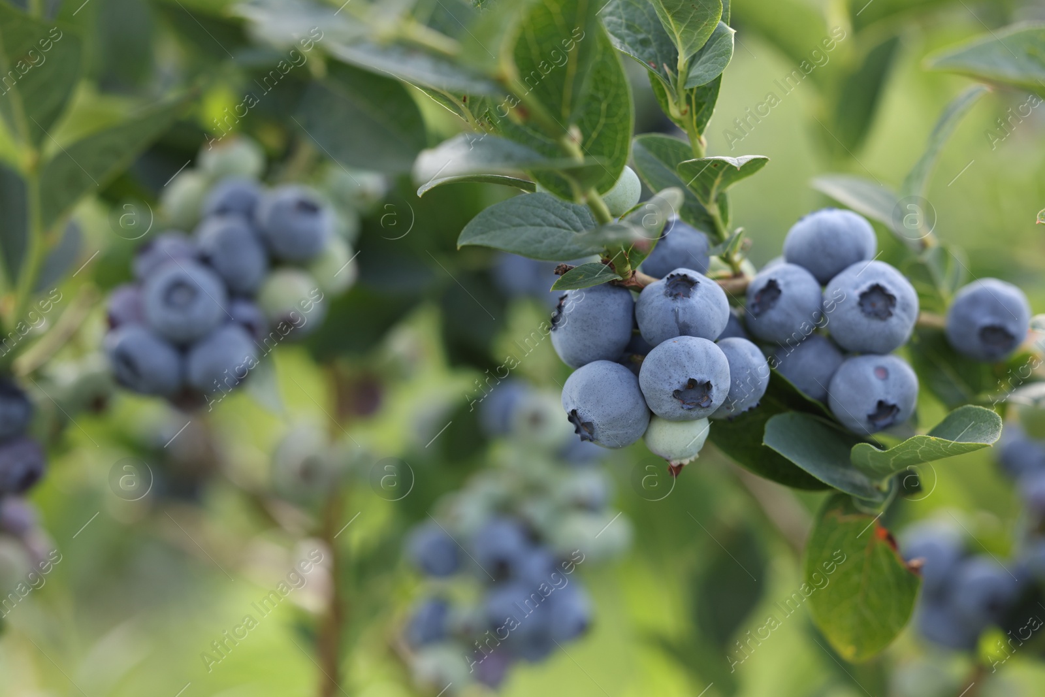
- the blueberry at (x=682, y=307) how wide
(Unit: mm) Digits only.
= 15
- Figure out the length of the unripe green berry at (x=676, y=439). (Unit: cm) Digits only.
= 1.0
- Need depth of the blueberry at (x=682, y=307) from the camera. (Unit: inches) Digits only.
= 7.5
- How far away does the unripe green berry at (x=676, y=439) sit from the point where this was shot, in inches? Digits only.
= 7.6
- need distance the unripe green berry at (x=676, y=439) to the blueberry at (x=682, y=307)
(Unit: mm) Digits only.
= 21
